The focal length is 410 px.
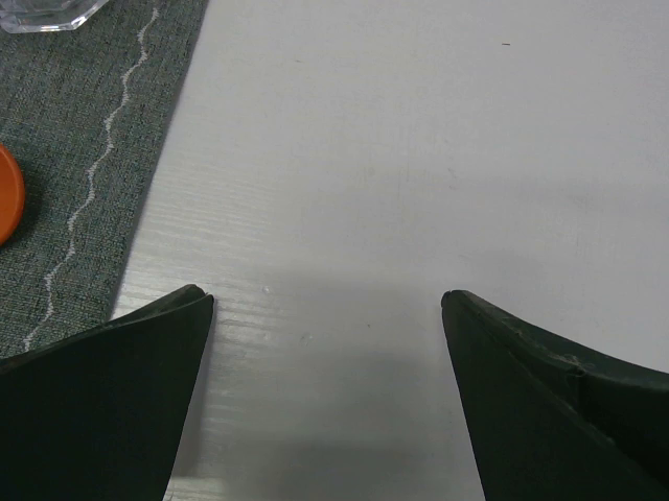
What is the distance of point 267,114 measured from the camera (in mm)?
179

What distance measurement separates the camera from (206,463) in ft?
0.452

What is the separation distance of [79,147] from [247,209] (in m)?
0.072

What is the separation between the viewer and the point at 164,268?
15.4 cm

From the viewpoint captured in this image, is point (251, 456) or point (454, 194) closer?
point (251, 456)

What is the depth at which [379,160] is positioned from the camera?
0.179 metres

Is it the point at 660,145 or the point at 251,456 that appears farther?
the point at 660,145

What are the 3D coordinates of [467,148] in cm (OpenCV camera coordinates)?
(6.2, -4.5, 18.7)

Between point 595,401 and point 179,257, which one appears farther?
point 179,257

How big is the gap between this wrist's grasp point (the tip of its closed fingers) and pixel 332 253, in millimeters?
22

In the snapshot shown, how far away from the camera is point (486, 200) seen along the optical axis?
0.180 metres

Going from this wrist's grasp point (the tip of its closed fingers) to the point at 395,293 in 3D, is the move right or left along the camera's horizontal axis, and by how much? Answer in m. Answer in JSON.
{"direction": "right", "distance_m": 0.028}

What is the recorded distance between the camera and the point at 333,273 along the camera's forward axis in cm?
16.2

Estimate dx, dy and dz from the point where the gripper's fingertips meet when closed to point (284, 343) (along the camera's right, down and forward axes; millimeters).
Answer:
(-15, 17, 3)

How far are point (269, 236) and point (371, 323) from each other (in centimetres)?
5.3

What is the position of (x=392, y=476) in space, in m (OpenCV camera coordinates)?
(0.022, 0.081, 0.144)

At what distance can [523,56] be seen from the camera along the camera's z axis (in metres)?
0.207

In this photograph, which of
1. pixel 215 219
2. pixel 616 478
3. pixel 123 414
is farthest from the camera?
pixel 215 219

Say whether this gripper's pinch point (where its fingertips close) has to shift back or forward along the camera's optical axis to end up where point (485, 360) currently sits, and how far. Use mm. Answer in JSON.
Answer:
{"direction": "back", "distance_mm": 39}

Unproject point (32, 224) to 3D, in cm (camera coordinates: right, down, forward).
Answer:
(-11.1, -0.8, 15.1)

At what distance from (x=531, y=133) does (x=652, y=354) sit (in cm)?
10.9

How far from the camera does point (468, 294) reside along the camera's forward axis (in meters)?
0.137

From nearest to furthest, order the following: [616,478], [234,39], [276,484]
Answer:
1. [616,478]
2. [276,484]
3. [234,39]

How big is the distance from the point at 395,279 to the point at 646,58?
0.625 ft

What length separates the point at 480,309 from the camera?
0.120 m

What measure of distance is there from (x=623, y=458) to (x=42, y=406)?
3.52 inches

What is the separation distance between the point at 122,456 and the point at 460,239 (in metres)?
0.140
